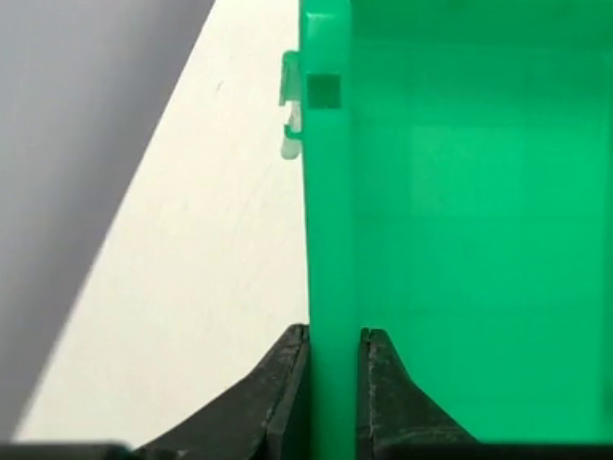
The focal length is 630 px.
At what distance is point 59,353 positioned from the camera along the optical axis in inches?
16.48

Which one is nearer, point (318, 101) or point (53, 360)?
point (318, 101)

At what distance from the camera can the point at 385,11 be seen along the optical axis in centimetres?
18.4

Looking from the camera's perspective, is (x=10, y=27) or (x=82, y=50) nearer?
(x=10, y=27)

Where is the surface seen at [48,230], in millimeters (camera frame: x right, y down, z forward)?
(-177, 1, 450)

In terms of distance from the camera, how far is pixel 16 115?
0.416 m

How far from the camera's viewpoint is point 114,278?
1.377 ft

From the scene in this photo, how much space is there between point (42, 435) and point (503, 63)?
0.356 metres

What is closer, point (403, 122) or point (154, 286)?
point (403, 122)

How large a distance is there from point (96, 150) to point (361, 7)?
327 mm

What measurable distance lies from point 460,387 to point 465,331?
0.019 metres

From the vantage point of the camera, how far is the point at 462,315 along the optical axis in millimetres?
202

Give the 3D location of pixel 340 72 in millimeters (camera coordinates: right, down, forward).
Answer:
(7, -32, 130)

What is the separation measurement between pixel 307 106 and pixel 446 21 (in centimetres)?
8.1

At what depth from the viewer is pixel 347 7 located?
0.133 metres

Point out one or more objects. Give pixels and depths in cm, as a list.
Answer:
- green plastic bin [533, 202]: 20.2 cm
- grey side wall [5, 122]: 41.1 cm

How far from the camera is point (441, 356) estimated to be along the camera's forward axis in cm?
20.2

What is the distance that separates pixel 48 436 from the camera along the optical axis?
399mm
